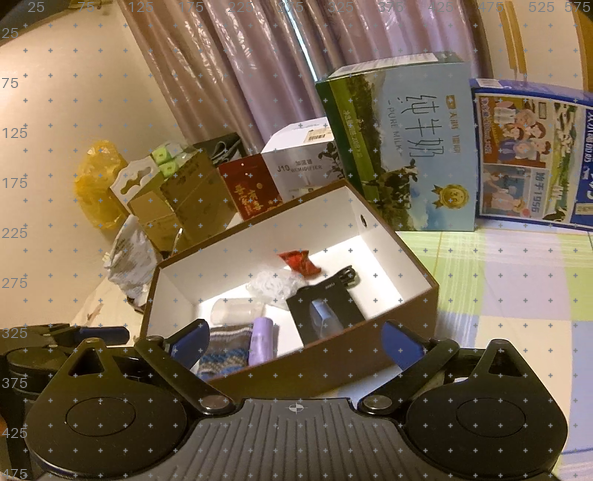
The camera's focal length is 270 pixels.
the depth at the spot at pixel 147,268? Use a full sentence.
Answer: Relative to the camera, the spot at pixel 147,268 sits at a depth of 1.06 meters.
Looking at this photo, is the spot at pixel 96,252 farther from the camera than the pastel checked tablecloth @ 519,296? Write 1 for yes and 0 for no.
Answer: 1
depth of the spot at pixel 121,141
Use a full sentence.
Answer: In camera coordinates, the spot at pixel 121,141 has a depth of 1.38 meters.
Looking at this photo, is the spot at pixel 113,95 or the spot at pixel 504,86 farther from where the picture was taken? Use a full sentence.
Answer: Of the two, the spot at pixel 113,95 and the spot at pixel 504,86, the farther is the spot at pixel 113,95.
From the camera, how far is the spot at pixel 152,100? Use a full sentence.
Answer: Measured from the camera, the spot at pixel 152,100 is 1.49 meters away.
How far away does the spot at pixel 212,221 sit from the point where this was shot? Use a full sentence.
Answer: From where the picture was taken, the spot at pixel 212,221 is about 1.28 meters away.
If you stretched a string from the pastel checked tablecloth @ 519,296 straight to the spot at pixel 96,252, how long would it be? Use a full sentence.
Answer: Measured in 3D, the distance from the pastel checked tablecloth @ 519,296 to the spot at pixel 96,252 is 1.85 meters.
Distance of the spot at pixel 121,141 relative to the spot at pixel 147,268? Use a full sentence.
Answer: Going straight from the spot at pixel 147,268 to the spot at pixel 121,141 covers 0.95 meters.
